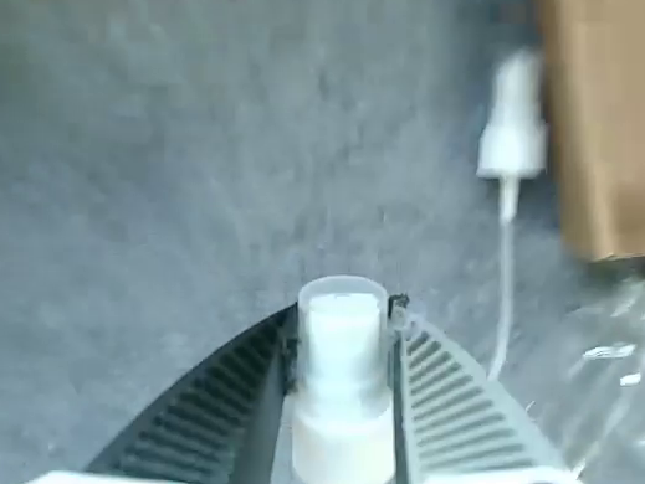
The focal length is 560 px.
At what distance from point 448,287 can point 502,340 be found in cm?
3.2

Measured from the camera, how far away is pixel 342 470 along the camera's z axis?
0.130 metres

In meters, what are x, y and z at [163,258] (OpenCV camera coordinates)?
(-0.070, 0.007, 0.246)

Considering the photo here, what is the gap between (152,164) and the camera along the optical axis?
237 millimetres

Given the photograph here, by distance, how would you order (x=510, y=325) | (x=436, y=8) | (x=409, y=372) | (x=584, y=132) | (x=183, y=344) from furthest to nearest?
(x=183, y=344) > (x=510, y=325) > (x=436, y=8) > (x=584, y=132) > (x=409, y=372)

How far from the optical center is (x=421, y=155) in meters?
0.220

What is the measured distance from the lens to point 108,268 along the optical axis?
251 mm

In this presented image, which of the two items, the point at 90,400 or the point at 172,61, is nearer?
the point at 172,61

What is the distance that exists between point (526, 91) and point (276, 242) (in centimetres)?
11.2

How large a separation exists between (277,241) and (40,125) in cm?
11.2

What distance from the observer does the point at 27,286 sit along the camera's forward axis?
0.850 ft

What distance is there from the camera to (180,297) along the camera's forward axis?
0.249 meters

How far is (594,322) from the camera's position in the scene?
0.224 metres

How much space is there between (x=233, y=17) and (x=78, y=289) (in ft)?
0.451

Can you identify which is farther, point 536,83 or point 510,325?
point 510,325

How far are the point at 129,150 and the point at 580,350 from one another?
0.666 feet

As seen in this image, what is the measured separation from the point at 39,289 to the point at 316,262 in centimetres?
13.0

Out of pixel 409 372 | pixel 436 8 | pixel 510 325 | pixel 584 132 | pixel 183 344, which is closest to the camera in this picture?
pixel 409 372

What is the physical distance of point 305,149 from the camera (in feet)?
0.740

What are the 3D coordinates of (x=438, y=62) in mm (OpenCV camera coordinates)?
(43, -67, 210)

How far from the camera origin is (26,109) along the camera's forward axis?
23.9cm

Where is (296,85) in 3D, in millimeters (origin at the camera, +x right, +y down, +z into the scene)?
(-10, -62, 220)

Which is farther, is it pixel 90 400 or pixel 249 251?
pixel 90 400
